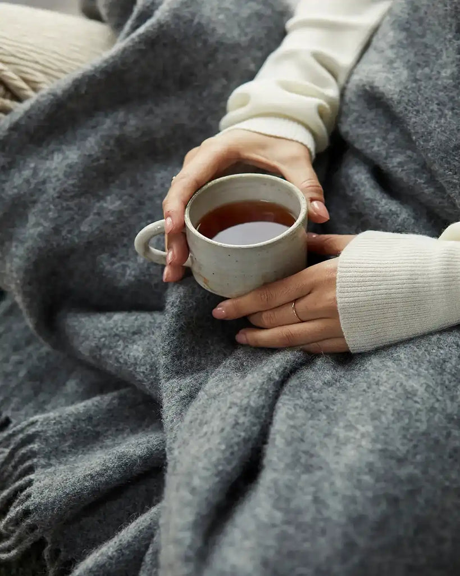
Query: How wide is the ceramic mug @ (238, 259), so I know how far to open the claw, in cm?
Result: About 8.0 centimetres
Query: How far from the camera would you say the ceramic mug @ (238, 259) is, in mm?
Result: About 533 millimetres
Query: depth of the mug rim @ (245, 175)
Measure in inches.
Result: About 22.6 inches
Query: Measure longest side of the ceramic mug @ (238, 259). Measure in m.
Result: About 0.115 metres
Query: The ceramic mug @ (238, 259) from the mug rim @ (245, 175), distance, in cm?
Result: About 7.3 centimetres
